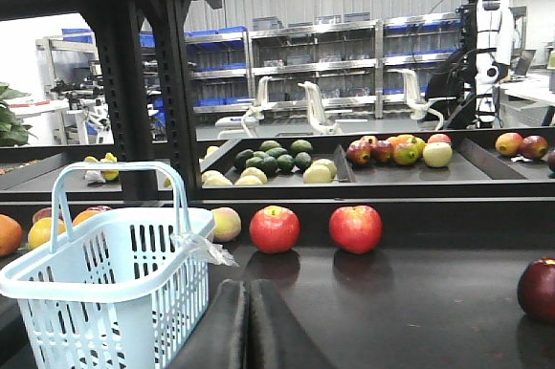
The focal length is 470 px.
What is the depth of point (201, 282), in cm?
68.7
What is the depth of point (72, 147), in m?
2.02
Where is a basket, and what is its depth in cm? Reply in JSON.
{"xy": [111, 298], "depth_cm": 48.3}
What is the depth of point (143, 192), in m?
1.15
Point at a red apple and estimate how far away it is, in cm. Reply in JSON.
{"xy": [537, 281], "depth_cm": 61.9}
